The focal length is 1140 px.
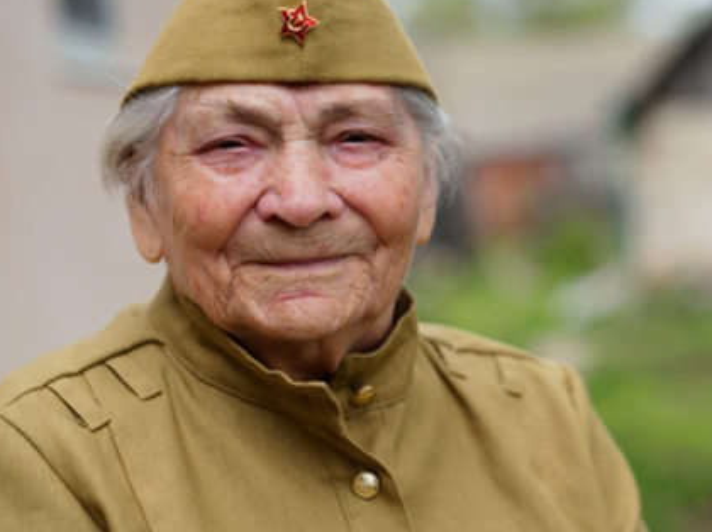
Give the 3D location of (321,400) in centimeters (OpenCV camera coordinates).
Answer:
(-5, 20, 170)

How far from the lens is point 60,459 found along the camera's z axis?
5.10 ft

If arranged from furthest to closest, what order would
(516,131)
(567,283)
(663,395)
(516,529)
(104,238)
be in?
(516,131) > (567,283) > (663,395) > (104,238) > (516,529)

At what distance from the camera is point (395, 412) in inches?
73.6

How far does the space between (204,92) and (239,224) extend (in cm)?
21

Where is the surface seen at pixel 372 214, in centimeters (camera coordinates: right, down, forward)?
(2, -8, 175)

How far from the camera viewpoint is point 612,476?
2059 mm

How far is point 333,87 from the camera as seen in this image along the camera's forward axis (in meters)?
1.72

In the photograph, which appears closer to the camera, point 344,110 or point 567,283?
point 344,110

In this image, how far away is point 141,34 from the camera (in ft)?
17.6

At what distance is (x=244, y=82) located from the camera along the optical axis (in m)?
1.68

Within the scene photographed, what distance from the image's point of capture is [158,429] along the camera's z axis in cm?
168

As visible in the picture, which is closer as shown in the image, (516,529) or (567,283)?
(516,529)

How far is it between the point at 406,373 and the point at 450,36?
40.6 metres

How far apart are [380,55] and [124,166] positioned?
0.45 meters

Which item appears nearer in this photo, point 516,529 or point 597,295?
point 516,529

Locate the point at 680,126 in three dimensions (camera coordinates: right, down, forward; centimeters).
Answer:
(449, -193, 1561)

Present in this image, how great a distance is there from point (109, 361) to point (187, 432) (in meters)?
0.17

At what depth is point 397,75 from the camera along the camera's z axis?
1779 millimetres

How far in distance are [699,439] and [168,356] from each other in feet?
21.3

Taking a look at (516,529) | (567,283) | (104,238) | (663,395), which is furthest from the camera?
(567,283)

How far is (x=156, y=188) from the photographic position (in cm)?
179

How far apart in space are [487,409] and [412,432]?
19 centimetres
